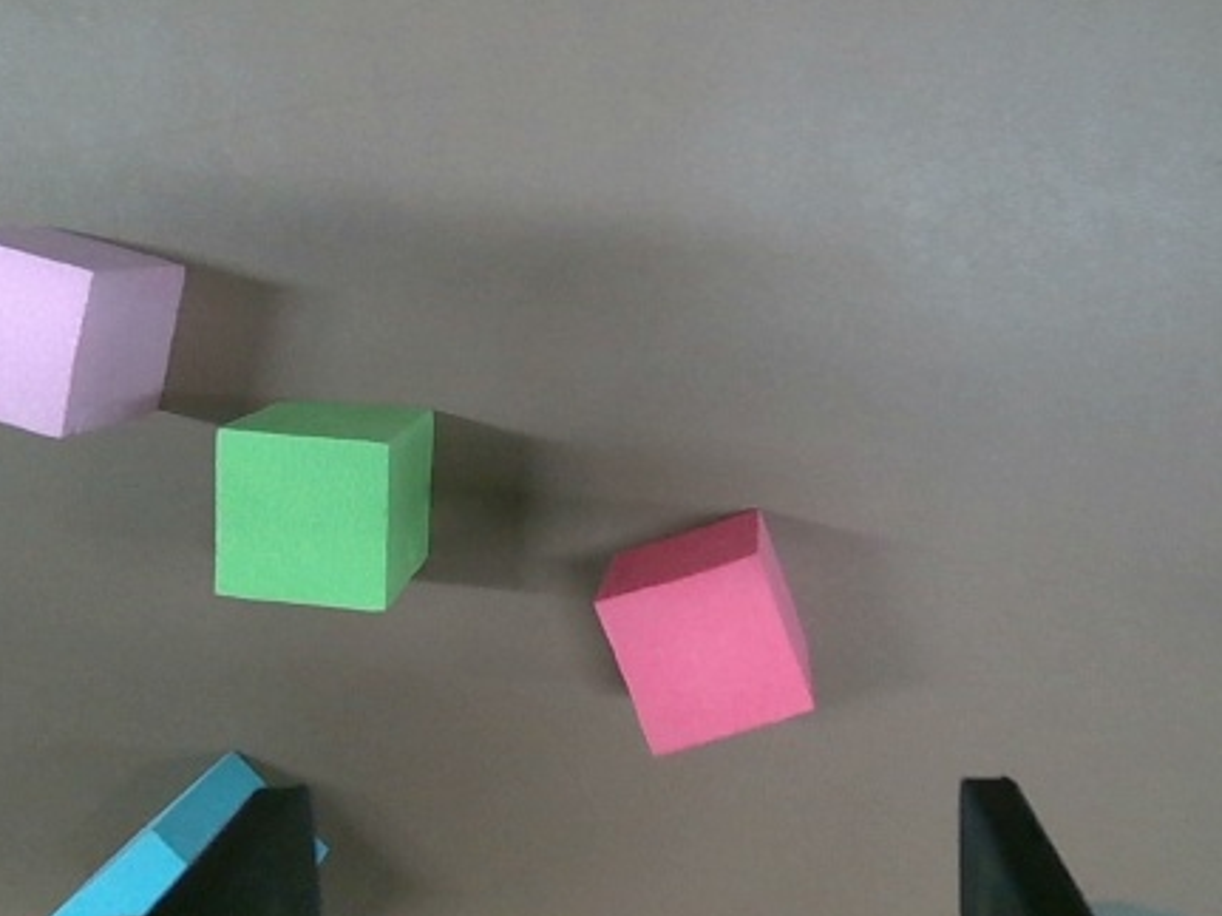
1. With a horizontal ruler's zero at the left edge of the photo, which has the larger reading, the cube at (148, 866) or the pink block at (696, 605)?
the pink block
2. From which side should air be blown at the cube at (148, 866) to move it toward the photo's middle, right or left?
left
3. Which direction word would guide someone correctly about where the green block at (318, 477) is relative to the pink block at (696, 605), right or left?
left
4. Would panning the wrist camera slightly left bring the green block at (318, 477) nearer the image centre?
yes
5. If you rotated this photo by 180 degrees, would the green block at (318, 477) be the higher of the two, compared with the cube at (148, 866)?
no
